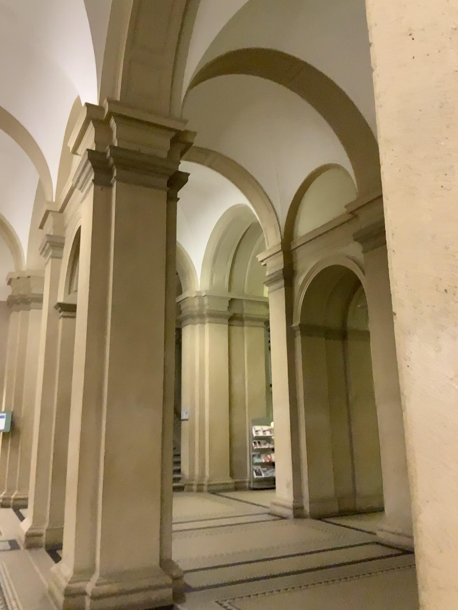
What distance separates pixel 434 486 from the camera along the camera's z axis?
120 centimetres

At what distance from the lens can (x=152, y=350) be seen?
4.85 m

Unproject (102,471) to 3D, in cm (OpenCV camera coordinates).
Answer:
(-112, 155, 453)

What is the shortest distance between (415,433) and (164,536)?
13.5ft

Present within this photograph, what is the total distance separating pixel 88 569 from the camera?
171 inches

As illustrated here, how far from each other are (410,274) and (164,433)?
157 inches

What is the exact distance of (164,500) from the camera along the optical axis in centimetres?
483

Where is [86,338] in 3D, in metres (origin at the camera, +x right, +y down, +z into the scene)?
(-1.37, 0.38, 4.89)

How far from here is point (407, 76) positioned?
1.41 meters

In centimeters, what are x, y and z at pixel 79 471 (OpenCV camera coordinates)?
(-134, 156, 457)

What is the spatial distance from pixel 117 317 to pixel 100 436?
3.64 feet

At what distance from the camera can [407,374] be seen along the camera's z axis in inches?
52.0

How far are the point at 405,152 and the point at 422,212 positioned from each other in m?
0.19

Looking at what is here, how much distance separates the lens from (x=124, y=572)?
4.40 m

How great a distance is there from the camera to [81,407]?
186 inches

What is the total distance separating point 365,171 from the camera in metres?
1.93
